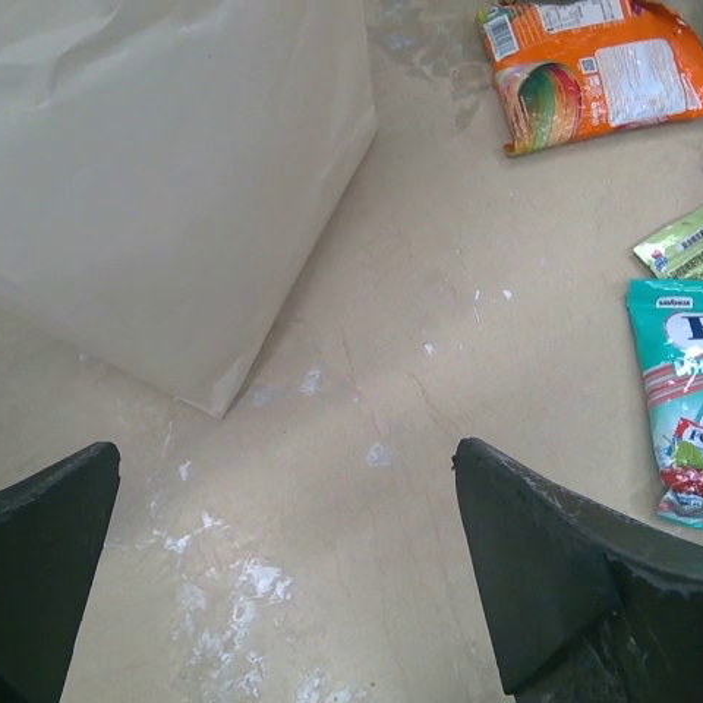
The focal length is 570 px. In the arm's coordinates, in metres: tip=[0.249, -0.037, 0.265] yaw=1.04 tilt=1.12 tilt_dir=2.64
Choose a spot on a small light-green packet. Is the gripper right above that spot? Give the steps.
Small light-green packet: at (700, 248)
Spot straight below the gripper: (324, 498)
Error right in the picture ≈ 0.275 m
Error up in the picture ≈ 0.173 m
Picture right, in the arm's axes = (cos(yaw), sin(yaw)) = (cos(1.04), sin(1.04)) = (0.506, 0.862)
Picture up, in the arm's axes = (-sin(yaw), cos(yaw)) = (-0.862, 0.506)
Move = error right × picture right + error up × picture up = 0.275 × (0.506, 0.862) + 0.173 × (-0.862, 0.506) = (-0.010, 0.325) m
New position = tip + move = (0.249, -0.037) + (-0.010, 0.325) = (0.239, 0.288) m
Length of the move = √((-0.010)² + 0.325²) = 0.325 m
Lined up (within 0.02 m)? 0.325 ≥ 0.02, so no
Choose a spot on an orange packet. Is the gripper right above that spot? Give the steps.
Orange packet: at (588, 69)
Spot straight below the gripper: (324, 498)
Error right in the picture ≈ 0.202 m
Error up in the picture ≈ 0.309 m
Picture right, in the arm's axes = (cos(yaw), sin(yaw)) = (cos(1.04), sin(1.04)) = (0.506, 0.862)
Picture up, in the arm's axes = (-sin(yaw), cos(yaw)) = (-0.862, 0.506)
Move = error right × picture right + error up × picture up = 0.202 × (0.506, 0.862) + 0.309 × (-0.862, 0.506) = (-0.164, 0.330) m
New position = tip + move = (0.249, -0.037) + (-0.164, 0.330) = (0.085, 0.293) m
Length of the move = √((-0.164)² + 0.330²) = 0.369 m
Lined up (within 0.02 m)? 0.369 ≥ 0.02, so no
